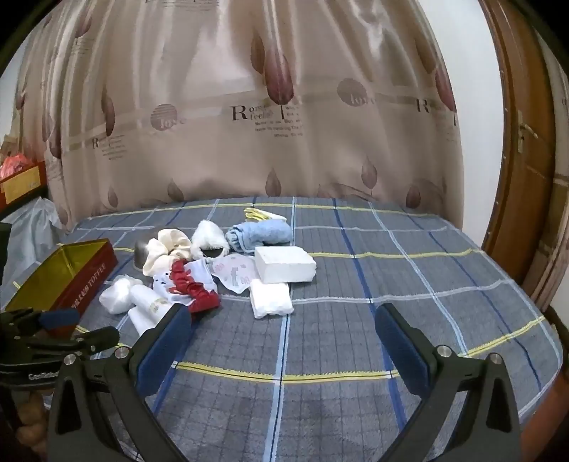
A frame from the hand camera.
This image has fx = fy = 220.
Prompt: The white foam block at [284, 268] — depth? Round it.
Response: about 0.27 m

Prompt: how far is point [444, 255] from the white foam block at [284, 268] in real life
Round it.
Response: about 0.31 m

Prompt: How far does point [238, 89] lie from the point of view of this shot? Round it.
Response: about 0.44 m

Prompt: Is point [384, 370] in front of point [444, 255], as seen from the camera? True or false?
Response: true

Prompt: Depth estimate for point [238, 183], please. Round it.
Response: about 0.57 m

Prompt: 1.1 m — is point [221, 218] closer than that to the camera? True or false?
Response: true

